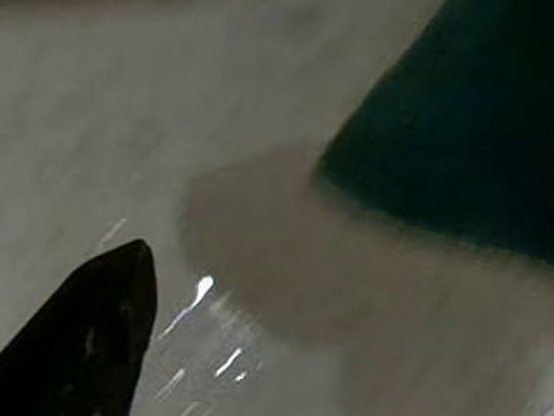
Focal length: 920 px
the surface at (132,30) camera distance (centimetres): 13.4
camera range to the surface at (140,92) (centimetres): 13.5
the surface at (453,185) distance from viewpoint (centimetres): 11.4
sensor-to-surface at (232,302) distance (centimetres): 13.7
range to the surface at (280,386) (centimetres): 13.8
